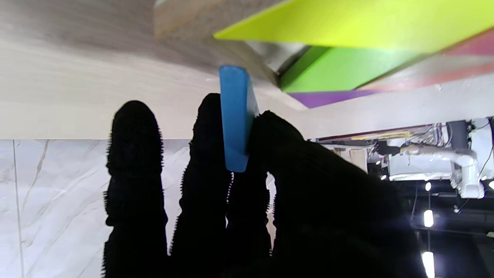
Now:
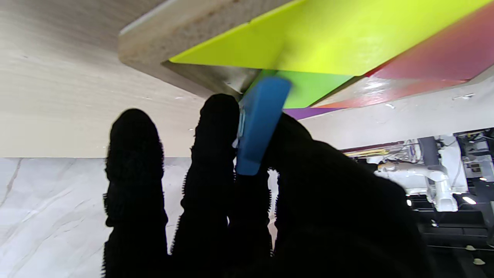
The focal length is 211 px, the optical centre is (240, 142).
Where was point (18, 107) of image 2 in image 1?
[42, 92]
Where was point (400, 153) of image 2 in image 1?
[424, 136]
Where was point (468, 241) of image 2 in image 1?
[489, 228]
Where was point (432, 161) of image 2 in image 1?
[461, 144]
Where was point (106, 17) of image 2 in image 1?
out of view
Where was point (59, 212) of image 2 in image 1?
[86, 192]
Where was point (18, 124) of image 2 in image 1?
[43, 109]
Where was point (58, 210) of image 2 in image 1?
[85, 189]
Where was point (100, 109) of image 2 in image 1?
[125, 93]
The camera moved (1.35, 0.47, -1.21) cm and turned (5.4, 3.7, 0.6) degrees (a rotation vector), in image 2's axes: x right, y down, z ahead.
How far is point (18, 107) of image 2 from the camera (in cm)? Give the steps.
Match in image 1: (42, 92)
Lens distortion: small
Corrected for the turn = (42, 92) rotated by (-5.4, -3.7, -0.6) degrees = (18, 112)
Disparity in y = 112 - 107 = 5 px, too small to triangulate
Depth by eye ≈ 12.8 cm
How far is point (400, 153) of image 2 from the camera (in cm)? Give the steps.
Match in image 1: (424, 136)
Lens distortion: small
Corrected for the turn = (424, 136) rotated by (-5.4, -3.7, -0.6) degrees = (402, 154)
Disparity in x = 402 - 400 = 2 px, too small to triangulate
Depth by eye ≈ 181.0 cm
